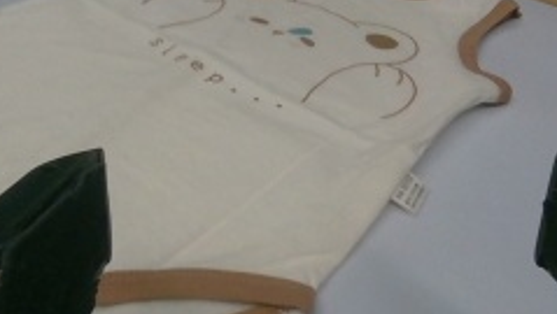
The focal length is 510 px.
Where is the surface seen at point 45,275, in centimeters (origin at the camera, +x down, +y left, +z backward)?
(1.6, 3.2, -6.9)

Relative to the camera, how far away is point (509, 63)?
316 millimetres

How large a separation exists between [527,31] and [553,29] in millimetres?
22

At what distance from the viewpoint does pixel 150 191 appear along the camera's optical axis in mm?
207

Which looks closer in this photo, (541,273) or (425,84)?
(541,273)

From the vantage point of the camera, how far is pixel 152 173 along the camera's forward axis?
8.49 inches

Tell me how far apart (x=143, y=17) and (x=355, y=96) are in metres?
0.157

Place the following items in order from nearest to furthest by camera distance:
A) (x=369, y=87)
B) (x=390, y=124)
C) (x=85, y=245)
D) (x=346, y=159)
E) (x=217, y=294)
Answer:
(x=85, y=245), (x=217, y=294), (x=346, y=159), (x=390, y=124), (x=369, y=87)

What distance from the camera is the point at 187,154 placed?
0.227 metres

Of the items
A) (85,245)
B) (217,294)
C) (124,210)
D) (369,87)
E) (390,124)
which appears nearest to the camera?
(85,245)

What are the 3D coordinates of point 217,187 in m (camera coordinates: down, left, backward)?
(0.013, 0.025, -0.211)

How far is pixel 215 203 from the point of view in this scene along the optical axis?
204 millimetres

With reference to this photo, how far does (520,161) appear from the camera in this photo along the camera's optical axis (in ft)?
0.785

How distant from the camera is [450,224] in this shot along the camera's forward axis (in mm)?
204

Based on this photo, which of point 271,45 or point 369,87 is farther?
point 271,45

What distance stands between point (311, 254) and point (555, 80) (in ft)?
0.689

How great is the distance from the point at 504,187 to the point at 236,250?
12.2 cm

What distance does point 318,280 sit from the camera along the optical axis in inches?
7.04

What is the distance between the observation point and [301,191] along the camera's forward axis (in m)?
0.212

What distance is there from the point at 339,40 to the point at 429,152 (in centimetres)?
11.6

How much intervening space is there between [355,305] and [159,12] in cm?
25.1

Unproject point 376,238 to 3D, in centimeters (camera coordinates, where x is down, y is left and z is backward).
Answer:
(3.1, -3.8, -19.7)

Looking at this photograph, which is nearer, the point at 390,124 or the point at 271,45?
the point at 390,124
